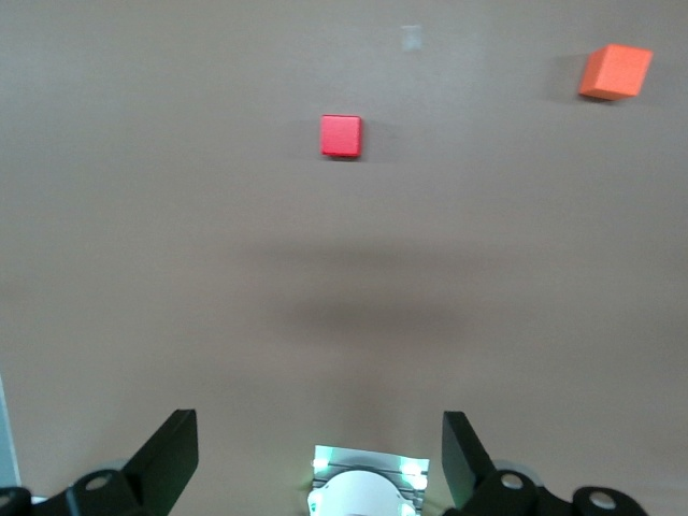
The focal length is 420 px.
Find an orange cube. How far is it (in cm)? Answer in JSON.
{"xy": [615, 72], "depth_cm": 48.6}
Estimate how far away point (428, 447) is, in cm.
70.8
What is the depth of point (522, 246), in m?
0.59
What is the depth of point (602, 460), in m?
0.68
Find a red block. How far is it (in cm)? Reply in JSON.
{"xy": [341, 134], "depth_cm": 52.8}
